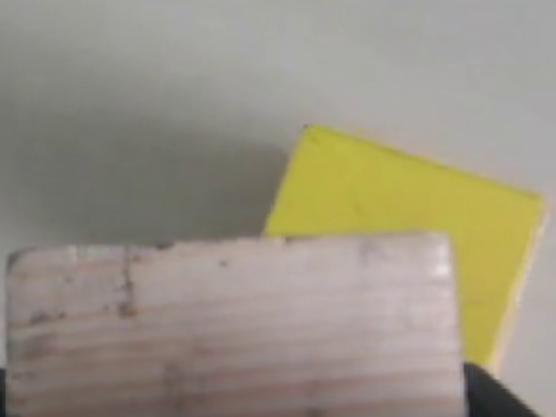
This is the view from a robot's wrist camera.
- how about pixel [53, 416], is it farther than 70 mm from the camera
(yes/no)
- yes
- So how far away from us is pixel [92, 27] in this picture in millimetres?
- The distance from the camera to pixel [92, 27] is 395 mm.
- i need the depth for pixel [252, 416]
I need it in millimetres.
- The distance between the lens and pixel [252, 416] is 99 mm.
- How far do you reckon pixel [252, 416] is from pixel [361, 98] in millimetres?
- Taking depth into account, pixel [252, 416] and pixel [361, 98] are 286 mm apart.
